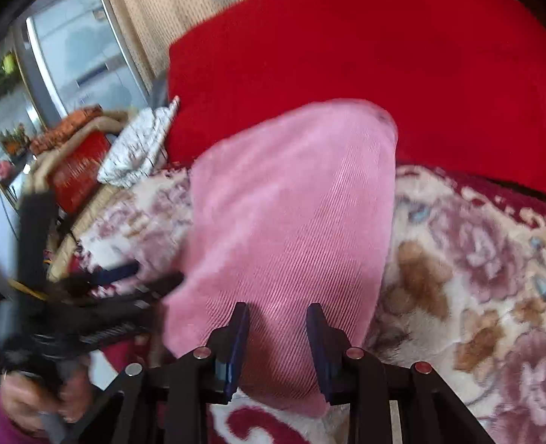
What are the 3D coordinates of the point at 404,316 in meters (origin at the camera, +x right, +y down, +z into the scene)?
(0.095, 0.066, 0.138)

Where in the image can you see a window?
(76,59)

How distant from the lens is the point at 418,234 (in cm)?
18.4

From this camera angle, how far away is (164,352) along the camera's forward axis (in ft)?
0.64

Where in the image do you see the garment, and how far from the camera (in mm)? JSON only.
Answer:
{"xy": [291, 217], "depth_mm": 156}

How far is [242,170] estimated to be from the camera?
0.22 meters

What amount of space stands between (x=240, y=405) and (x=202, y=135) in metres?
0.64

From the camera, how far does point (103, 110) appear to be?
663 mm

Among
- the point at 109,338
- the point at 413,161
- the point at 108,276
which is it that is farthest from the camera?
the point at 413,161

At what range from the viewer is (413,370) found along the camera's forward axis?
0.06 meters

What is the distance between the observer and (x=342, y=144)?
0.650ft

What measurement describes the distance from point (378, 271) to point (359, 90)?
386mm

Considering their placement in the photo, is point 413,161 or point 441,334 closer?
point 441,334

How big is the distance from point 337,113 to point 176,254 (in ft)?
0.88

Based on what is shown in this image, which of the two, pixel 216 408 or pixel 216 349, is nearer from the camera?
pixel 216 349

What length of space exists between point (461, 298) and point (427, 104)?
34.3cm

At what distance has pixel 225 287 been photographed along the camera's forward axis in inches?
5.34

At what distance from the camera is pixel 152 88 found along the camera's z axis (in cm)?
95.4

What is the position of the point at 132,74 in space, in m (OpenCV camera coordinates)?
(-0.780, -0.859, 0.924)
